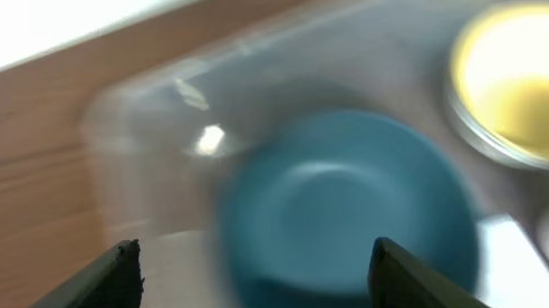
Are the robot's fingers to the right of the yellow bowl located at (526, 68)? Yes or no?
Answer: no
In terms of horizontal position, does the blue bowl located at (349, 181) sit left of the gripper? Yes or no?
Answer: no
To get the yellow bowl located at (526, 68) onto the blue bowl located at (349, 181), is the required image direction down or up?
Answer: down
